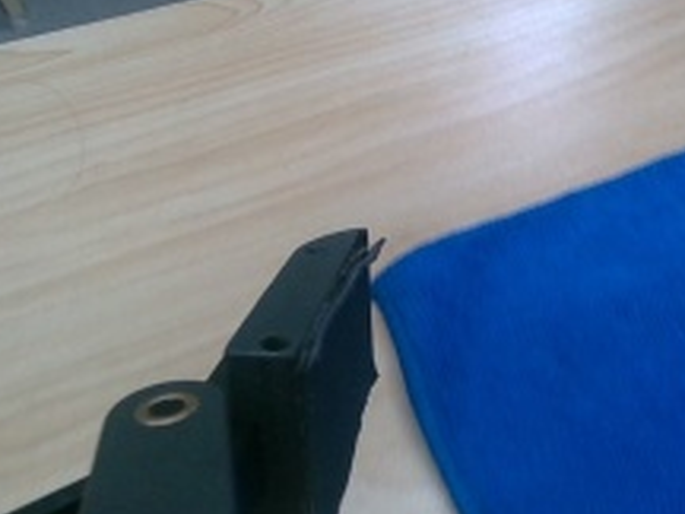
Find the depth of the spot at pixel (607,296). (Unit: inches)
8.2 in.

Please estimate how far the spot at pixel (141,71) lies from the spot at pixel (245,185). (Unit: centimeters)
8.1 cm.

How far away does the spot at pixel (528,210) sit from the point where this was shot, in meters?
0.233 m.

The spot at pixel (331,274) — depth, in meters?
0.091 m.

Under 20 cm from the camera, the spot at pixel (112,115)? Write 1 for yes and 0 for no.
0

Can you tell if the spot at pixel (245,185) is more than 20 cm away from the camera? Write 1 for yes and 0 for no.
1

